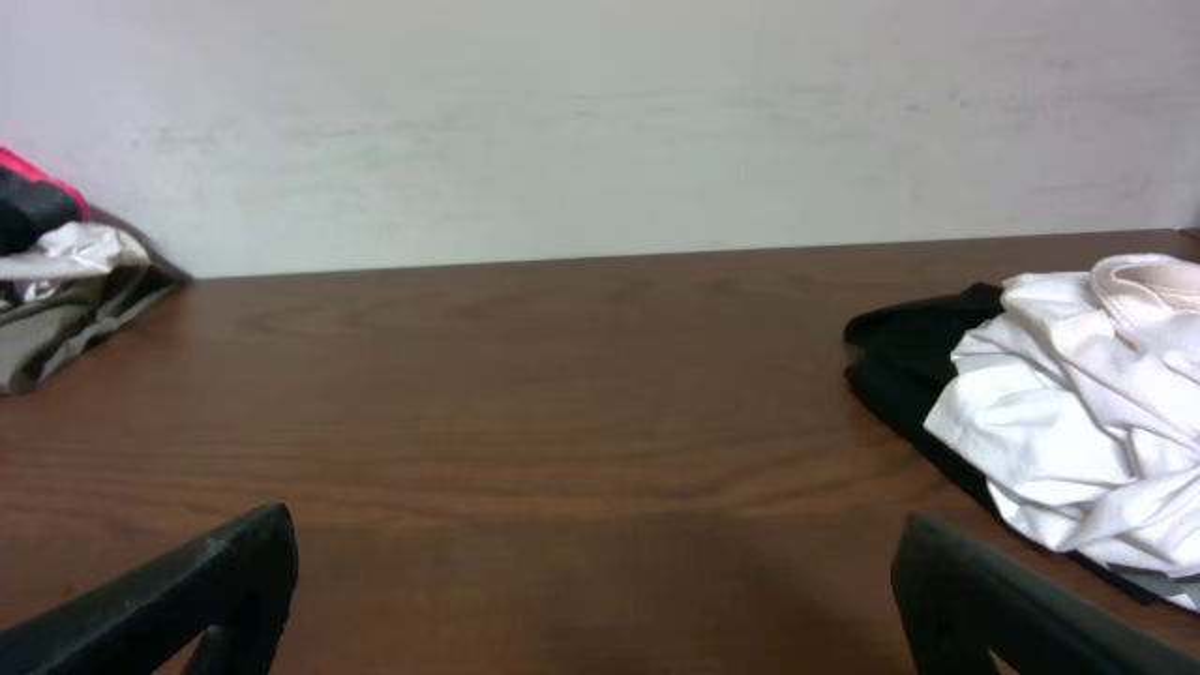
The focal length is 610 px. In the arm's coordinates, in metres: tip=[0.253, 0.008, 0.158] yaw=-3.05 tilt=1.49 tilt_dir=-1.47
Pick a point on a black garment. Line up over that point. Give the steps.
Black garment: pixel (902, 336)
Where the gripper would land: below the image
Error right in the image: about 0.181 m
Error up in the image: about 0.272 m
Image right, in the arm's axes = (cos(yaw), sin(yaw)) = (cos(-3.05), sin(-3.05)) = (-0.996, -0.091)
Image up, in the arm's axes = (-sin(yaw), cos(yaw)) = (0.091, -0.996)
Move = error right * image right + error up * image up = 0.181 * (-0.996, -0.091) + 0.272 * (0.091, -0.996) = (-0.156, -0.287) m
New position = tip + move = (0.253, 0.008) + (-0.156, -0.287) = (0.097, -0.279) m
Distance to move = sqrt((-0.156)^2 + (-0.287)^2) = 0.327 m
Lined up before moving (within 0.02 m)? 0.327 >= 0.02, so no
